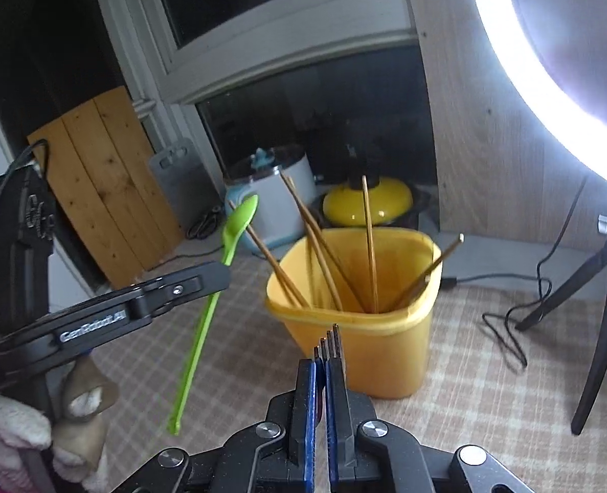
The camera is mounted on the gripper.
<question>Give me the depth of pixel (510, 140). Answer in cm.</question>
<answer>~37cm.</answer>
<question>Give me the depth of pixel (447, 479). Answer in cm.</question>
<answer>~6cm.</answer>
<question>Give me the depth of pixel (525, 374). Answer in cm.</question>
<answer>~25cm.</answer>
<question>Give me the depth of pixel (170, 59). Answer in cm.</question>
<answer>~64cm.</answer>
<question>Give me the depth of pixel (531, 138). Answer in cm.</question>
<answer>~35cm.</answer>
<question>Give me the depth of pixel (213, 284). Answer in cm.</question>
<answer>~19cm.</answer>
<question>Work out how far pixel (531, 138) is from pixel (510, 140). Answer in cm.</question>
<answer>~3cm.</answer>
